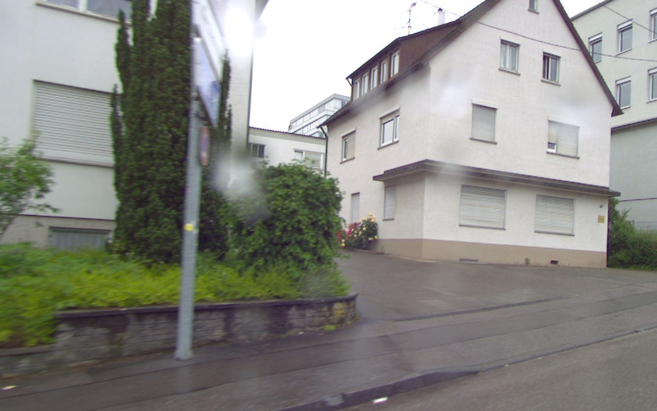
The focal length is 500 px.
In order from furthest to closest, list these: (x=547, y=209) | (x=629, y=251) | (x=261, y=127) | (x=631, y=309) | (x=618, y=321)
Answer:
(x=261, y=127) > (x=629, y=251) > (x=547, y=209) > (x=631, y=309) > (x=618, y=321)

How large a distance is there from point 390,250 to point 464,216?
329cm

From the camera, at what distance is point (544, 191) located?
19.7 metres

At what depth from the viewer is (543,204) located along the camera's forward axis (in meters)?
19.7

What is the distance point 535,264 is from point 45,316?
16.3m

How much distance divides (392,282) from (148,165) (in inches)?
254

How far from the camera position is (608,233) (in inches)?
821

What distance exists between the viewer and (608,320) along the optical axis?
8.18m

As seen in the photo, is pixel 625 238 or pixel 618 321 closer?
pixel 618 321

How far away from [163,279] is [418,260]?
37.7 feet

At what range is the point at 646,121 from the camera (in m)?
25.9

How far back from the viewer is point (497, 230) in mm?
18717

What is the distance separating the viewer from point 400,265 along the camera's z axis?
49.3ft

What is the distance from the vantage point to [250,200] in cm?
712

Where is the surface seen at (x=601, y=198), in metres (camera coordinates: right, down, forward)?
(11.83, -0.32, 20.76)

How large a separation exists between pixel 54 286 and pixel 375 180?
17.1m

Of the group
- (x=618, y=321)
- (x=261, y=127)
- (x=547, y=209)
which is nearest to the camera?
(x=618, y=321)

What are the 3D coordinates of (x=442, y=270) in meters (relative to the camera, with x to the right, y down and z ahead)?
(3.33, 1.81, 14.18)

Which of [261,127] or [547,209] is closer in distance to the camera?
[547,209]

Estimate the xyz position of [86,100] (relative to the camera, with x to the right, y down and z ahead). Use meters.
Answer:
(-4.64, -1.93, 10.10)

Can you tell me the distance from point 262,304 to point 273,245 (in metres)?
1.15

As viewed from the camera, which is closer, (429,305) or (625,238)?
(429,305)

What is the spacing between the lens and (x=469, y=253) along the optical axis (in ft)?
59.7
